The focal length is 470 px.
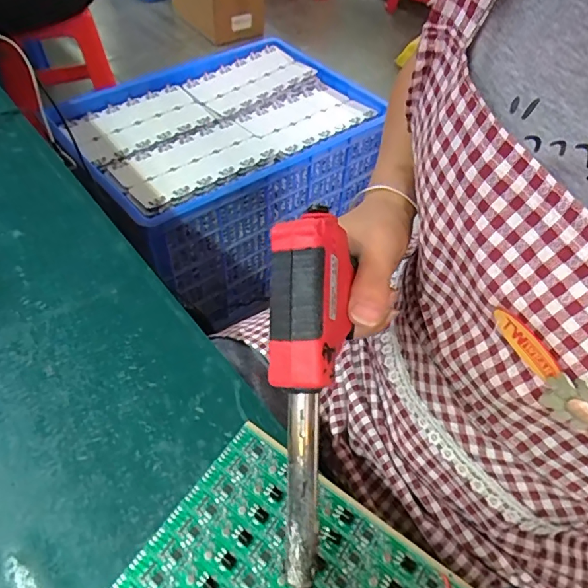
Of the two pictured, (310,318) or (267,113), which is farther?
(267,113)

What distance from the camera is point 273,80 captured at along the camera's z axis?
1192 mm

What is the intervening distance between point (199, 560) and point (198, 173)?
814 mm

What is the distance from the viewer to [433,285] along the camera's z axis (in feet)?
0.939

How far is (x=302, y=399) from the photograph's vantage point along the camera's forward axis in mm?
219

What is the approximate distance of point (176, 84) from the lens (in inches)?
45.70

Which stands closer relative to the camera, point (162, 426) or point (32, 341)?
point (162, 426)

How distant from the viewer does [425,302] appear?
304mm

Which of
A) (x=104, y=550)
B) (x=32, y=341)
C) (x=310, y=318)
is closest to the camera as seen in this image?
(x=310, y=318)

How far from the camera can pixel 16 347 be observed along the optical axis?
31.8 cm

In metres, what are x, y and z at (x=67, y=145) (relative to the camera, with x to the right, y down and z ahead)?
(-0.455, -0.297, 0.938)

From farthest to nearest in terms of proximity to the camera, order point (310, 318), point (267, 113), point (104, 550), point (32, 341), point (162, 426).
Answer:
point (267, 113) > point (32, 341) > point (162, 426) > point (104, 550) > point (310, 318)

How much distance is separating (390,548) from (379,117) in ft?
3.359

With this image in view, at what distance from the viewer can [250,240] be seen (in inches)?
40.96

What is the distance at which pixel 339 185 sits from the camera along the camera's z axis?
114.5 cm

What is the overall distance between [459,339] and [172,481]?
0.184 metres

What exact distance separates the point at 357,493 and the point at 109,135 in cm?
92.9

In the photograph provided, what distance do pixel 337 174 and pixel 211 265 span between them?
374 millimetres

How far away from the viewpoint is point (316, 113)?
1106 mm

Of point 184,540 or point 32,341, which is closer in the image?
point 184,540

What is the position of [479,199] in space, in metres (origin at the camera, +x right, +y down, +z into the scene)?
(0.087, -0.045, 0.220)

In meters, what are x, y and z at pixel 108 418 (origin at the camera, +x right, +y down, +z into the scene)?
(-0.115, 0.077, 0.290)

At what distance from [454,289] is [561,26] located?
0.133 metres
